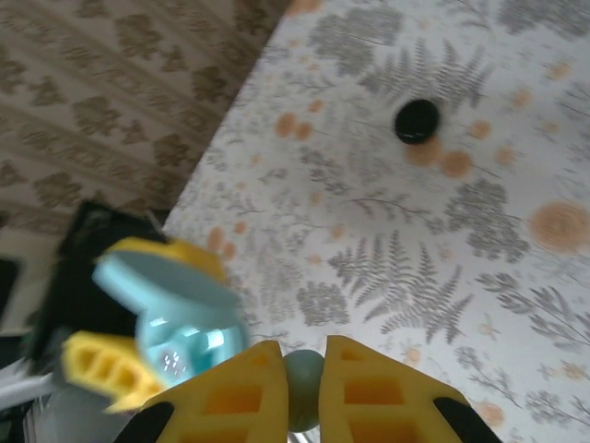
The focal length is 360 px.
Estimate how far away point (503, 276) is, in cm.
30.7
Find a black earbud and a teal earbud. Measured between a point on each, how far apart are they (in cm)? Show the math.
Black earbud: pixel (418, 121), depth ≈ 37.4 cm
Teal earbud: pixel (305, 374), depth ≈ 7.9 cm
Difference across the image ≈ 18.5 cm
Depth difference = 37.4 − 7.9 = 29.5 cm
Total distance = √(difference across the image² + depth difference²) = √(18.5² + 29.5²) = 34.8 cm
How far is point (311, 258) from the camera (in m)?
0.437
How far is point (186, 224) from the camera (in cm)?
61.5
